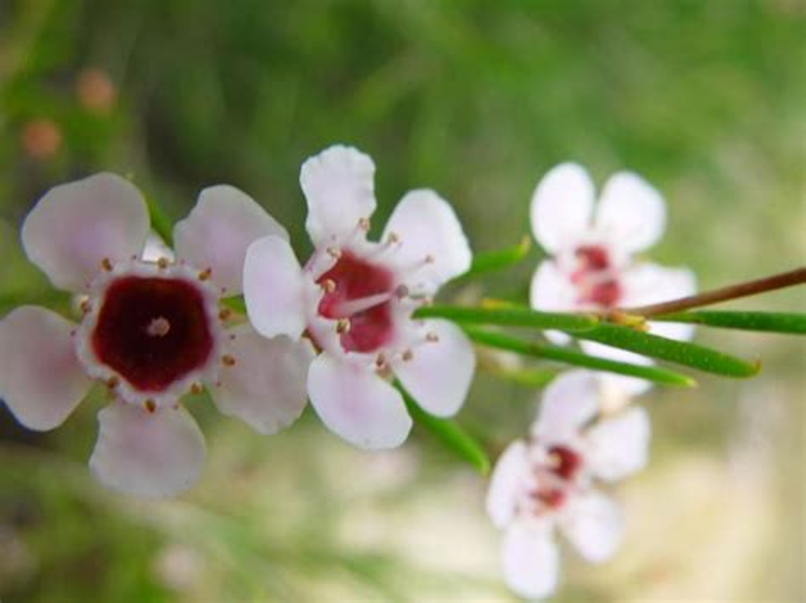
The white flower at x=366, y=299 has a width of 1.4 cm.
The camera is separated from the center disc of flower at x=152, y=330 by 8.2 cm.
